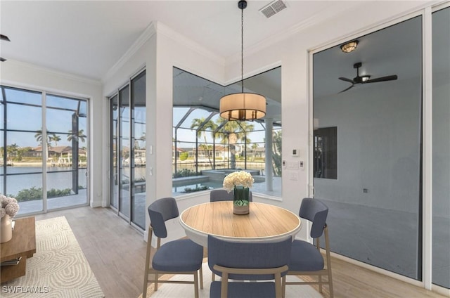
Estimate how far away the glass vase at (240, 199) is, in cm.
184.6
